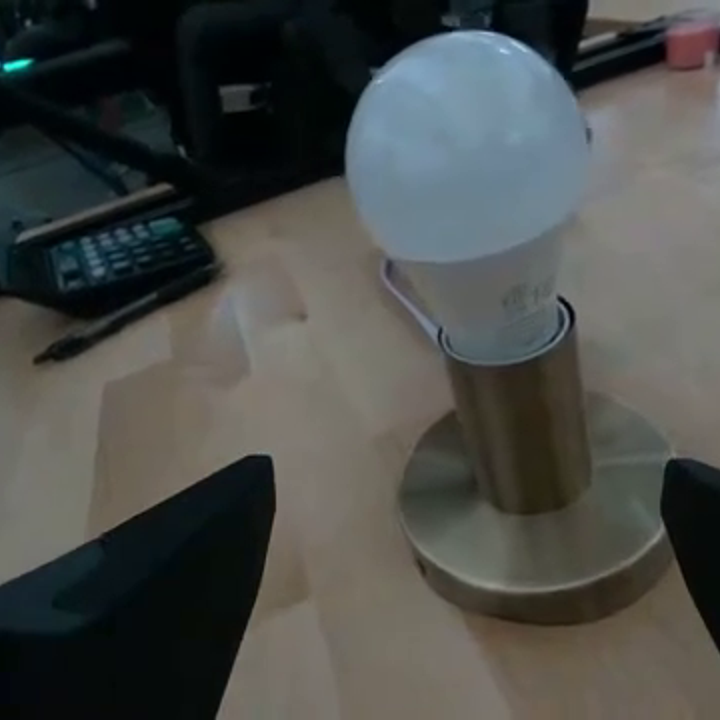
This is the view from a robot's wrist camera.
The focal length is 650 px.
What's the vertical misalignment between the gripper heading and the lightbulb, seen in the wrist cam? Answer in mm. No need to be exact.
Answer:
up: 47
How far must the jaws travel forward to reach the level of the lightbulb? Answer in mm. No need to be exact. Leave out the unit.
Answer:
54
